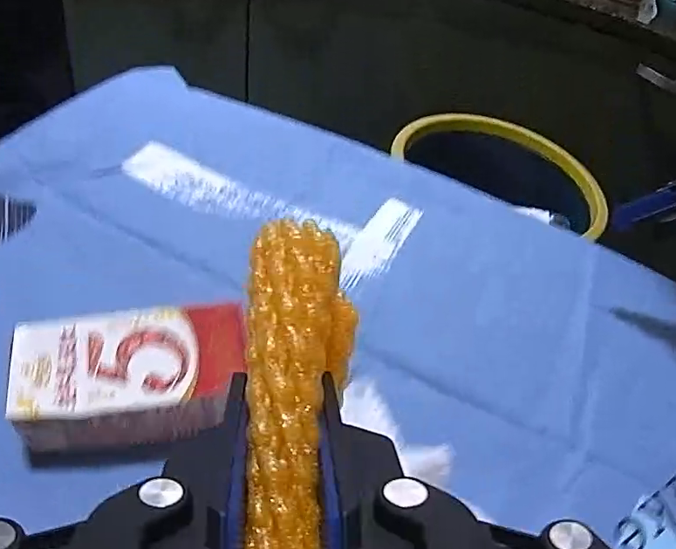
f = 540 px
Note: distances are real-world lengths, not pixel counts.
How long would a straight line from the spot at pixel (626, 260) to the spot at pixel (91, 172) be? 0.40 m.
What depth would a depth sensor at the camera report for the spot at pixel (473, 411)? 0.26 m.
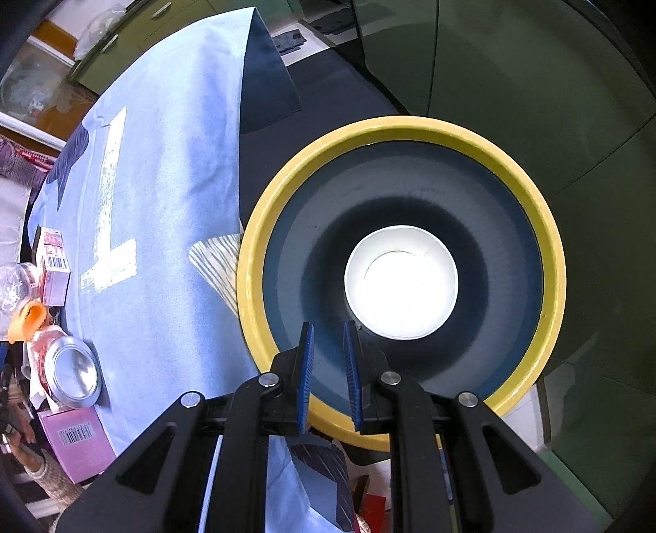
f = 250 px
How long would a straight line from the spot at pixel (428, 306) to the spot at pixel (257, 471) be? 0.20 m.
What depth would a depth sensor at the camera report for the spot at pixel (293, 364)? 0.09 m.
